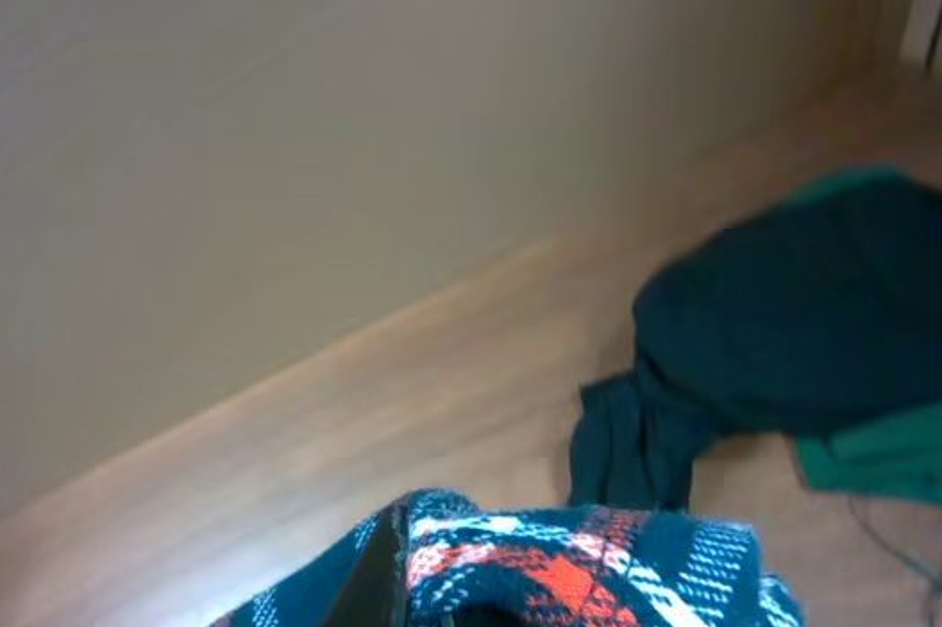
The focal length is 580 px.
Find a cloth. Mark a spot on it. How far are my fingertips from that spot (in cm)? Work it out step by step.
Where the fingertips would meet: pixel (431, 532), depth: about 9.5 cm
Cloth: pixel (824, 322), depth: about 44.7 cm
Forward = object depth - fingertip depth = 44.7 - 9.5 = 35.2 cm
Right of the fingertips: about 30.5 cm
Down from the fingertips: about -3.3 cm
Total distance = sqrt(forward^2 + right^2 + down^2) = sqrt(35.2^2 + 30.5^2 + (-3.3)^2) = 46.7 cm
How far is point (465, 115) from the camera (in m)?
0.577
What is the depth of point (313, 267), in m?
0.672
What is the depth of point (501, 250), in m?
0.726
